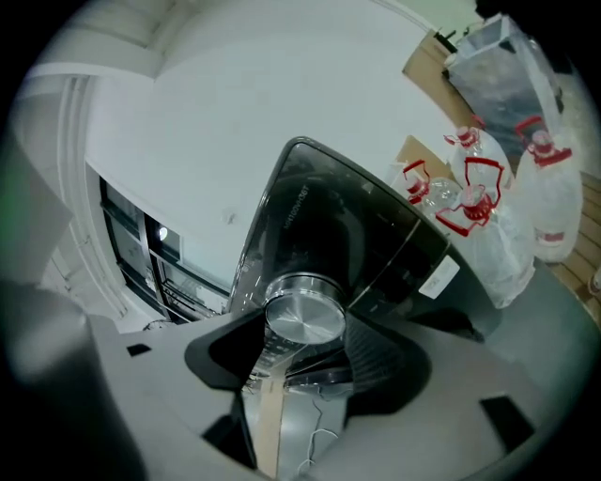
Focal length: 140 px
Locate a round silver dial with one point. If it isn't there, say "NOT_FOUND". Answer: (303, 318)
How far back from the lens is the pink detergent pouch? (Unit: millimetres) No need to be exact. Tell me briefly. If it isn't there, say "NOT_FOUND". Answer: NOT_FOUND
distance pixel (201, 220) and pixel (349, 289)
(Unit: millimetres) No need to be exact. Use a full sentence. Answer: A straight line from pixel (201, 220) to pixel (349, 289) would be 1160 millimeters long.
